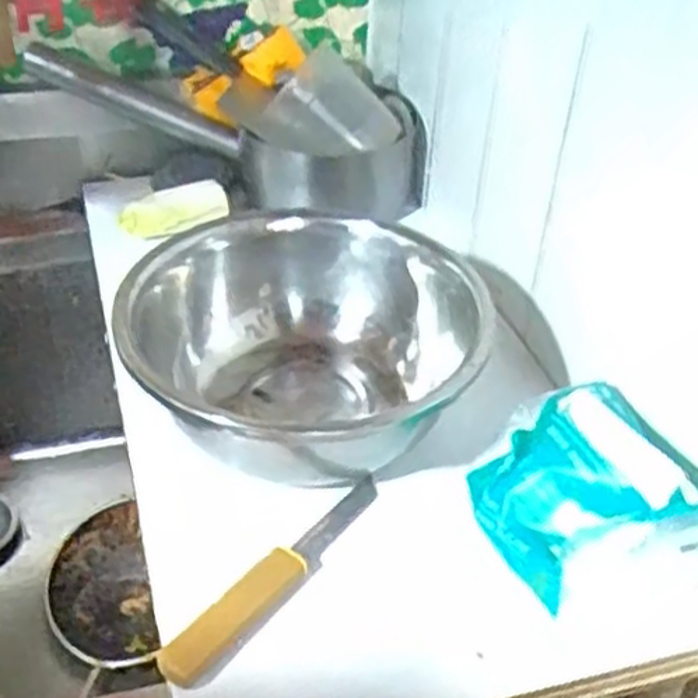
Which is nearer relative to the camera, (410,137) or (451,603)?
(451,603)

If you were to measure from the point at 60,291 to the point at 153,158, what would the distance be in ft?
0.512

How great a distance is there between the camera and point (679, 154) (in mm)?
598

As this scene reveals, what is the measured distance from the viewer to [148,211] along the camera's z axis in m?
0.778

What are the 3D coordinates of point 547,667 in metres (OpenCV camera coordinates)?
(0.102, 0.165, 0.488)

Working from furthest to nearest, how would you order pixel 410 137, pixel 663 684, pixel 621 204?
pixel 410 137
pixel 621 204
pixel 663 684

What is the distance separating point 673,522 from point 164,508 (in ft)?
1.073

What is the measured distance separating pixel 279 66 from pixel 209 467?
0.408 m

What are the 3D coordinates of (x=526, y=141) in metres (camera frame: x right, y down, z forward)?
(0.141, -0.165, 0.743)

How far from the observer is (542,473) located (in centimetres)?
53.2

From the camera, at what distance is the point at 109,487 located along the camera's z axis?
0.923 meters

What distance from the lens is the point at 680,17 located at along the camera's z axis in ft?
1.786

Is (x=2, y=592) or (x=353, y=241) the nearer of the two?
(x=353, y=241)

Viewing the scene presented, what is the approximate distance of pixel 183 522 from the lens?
0.639 meters

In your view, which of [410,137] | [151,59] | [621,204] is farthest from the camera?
[151,59]

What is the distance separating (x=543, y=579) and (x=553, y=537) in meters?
0.023

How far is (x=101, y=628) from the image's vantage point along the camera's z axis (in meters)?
0.819

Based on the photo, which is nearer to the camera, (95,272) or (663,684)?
(663,684)

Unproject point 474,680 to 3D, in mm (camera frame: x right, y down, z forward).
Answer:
(64, 170, 482)

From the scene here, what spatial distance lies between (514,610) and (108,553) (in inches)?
17.86

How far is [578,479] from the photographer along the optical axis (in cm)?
52.9

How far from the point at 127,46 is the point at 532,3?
0.385 m

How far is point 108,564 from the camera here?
840 millimetres
